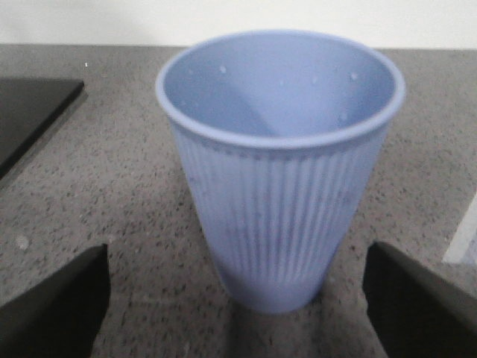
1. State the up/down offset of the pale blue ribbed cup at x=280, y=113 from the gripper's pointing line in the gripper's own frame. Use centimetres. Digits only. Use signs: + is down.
-3.8
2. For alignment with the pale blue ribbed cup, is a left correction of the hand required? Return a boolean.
False
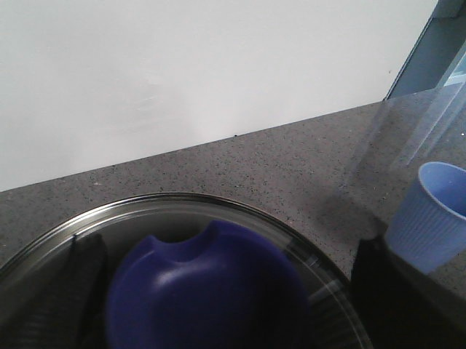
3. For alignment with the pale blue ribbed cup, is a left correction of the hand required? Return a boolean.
False
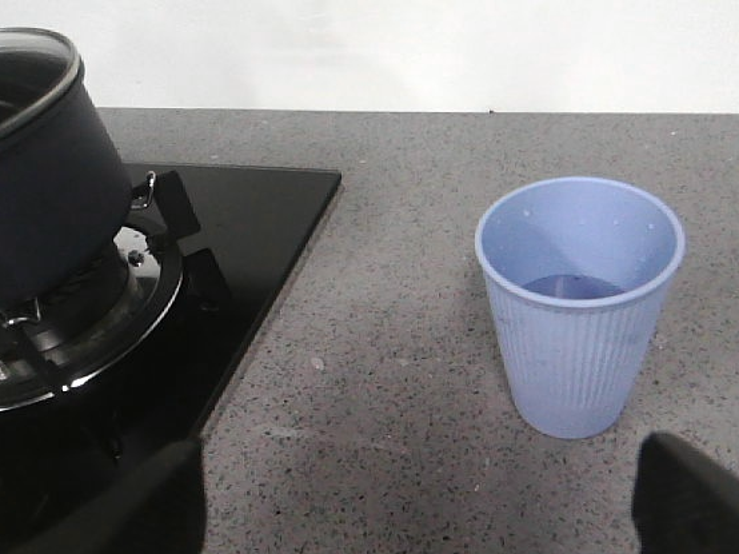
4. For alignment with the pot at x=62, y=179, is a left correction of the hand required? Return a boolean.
True
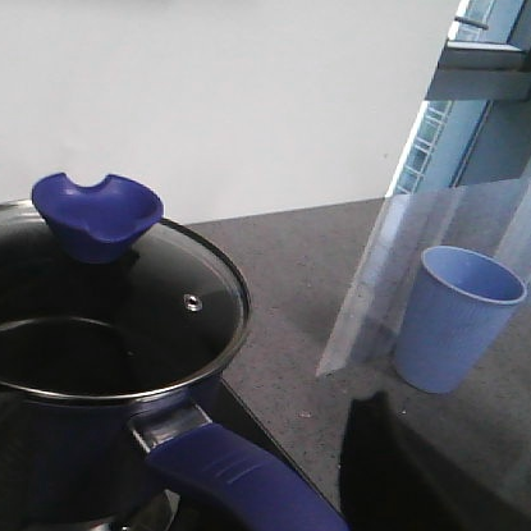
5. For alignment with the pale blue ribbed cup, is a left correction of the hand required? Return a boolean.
False
